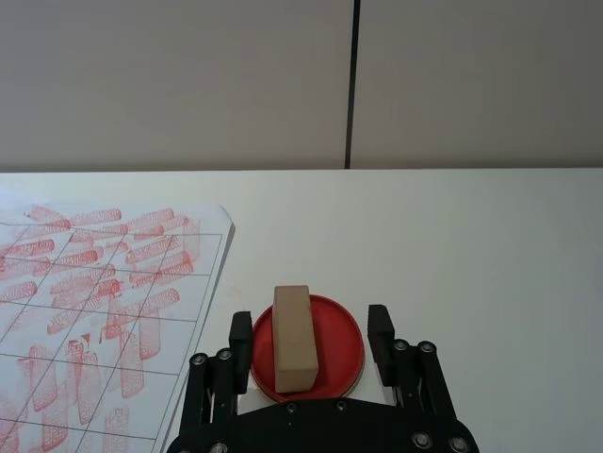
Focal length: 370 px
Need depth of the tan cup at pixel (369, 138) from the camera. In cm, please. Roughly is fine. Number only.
can't see any tan cup

